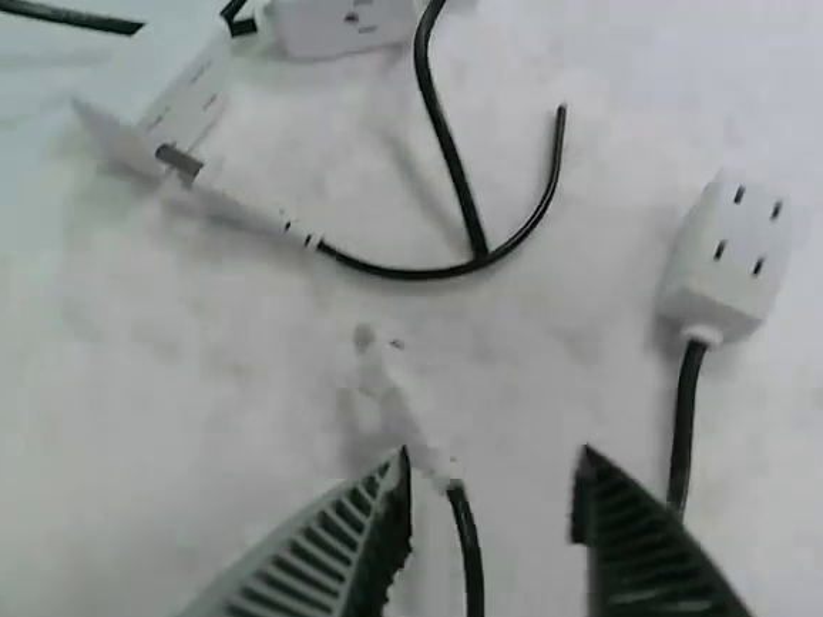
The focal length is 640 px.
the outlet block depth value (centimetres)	18.9
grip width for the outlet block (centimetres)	3.2
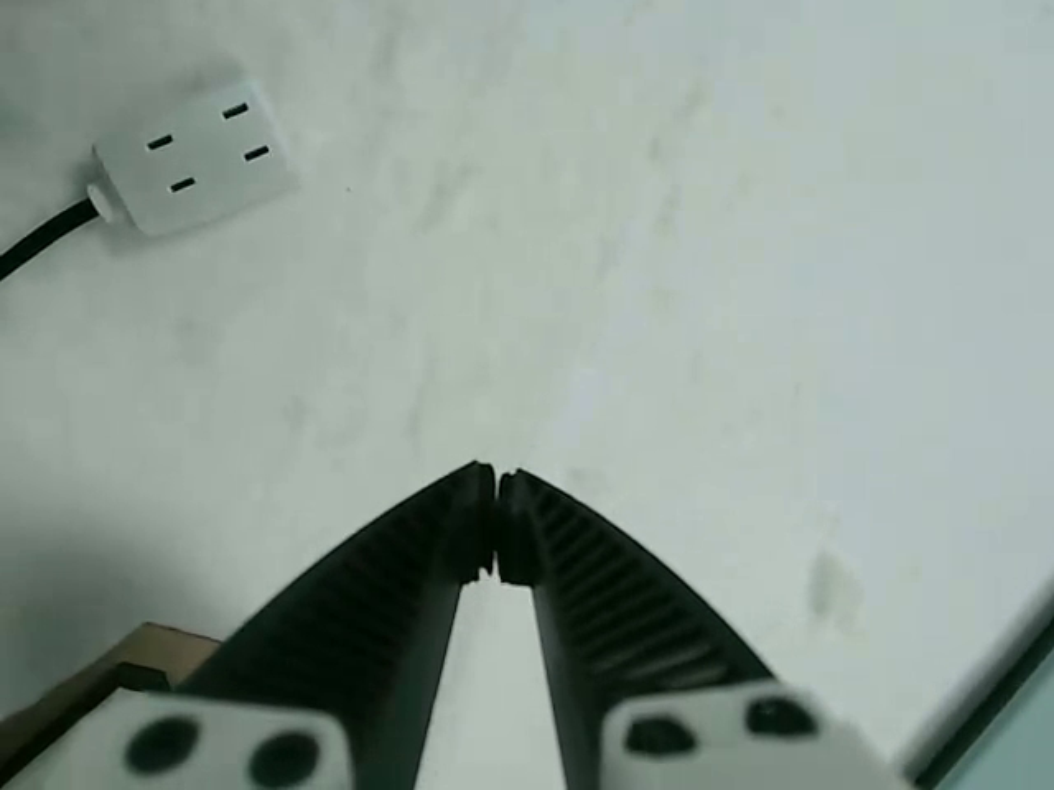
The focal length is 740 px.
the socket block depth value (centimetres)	20.2
